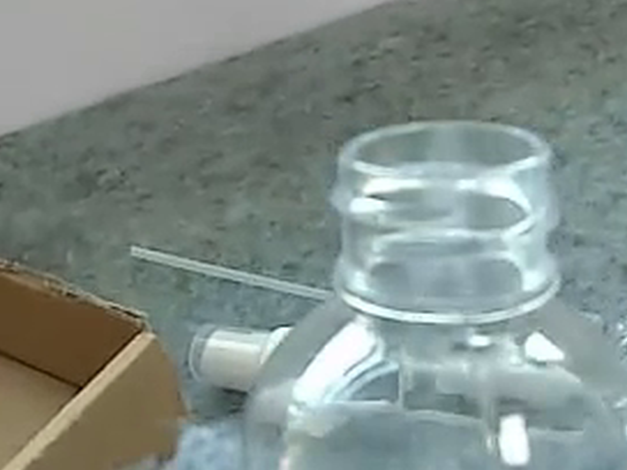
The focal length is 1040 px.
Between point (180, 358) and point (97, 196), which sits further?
point (97, 196)

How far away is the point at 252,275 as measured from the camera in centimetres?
33.6

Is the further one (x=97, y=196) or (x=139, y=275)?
(x=97, y=196)

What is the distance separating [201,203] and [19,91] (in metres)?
0.117

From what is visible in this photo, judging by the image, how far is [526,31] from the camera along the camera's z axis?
1.369 ft

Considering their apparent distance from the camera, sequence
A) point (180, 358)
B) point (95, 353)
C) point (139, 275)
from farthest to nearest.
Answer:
point (139, 275) > point (180, 358) > point (95, 353)

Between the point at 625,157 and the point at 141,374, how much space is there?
177 millimetres

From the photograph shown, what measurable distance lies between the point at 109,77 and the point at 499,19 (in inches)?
6.44

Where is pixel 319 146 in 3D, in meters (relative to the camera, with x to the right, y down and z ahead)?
(0.002, -0.032, 0.388)

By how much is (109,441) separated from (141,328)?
0.030 metres

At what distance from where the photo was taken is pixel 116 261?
1.182 feet

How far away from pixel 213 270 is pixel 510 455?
244 millimetres

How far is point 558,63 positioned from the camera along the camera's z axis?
1.294ft

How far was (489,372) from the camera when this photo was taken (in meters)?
0.105

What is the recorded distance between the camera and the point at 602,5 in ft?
1.376

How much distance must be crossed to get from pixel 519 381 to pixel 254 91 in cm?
33.7

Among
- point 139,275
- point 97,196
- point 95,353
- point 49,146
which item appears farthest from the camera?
point 49,146

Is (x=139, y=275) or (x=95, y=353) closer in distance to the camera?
(x=95, y=353)

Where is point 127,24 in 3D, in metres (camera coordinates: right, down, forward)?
(-0.076, -0.086, 0.442)

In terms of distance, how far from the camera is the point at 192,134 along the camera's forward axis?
41.5 centimetres

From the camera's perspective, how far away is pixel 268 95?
16.73 inches

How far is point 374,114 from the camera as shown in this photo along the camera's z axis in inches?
15.60

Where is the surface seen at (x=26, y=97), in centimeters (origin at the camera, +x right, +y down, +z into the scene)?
(-12.0, -5.7, 44.6)
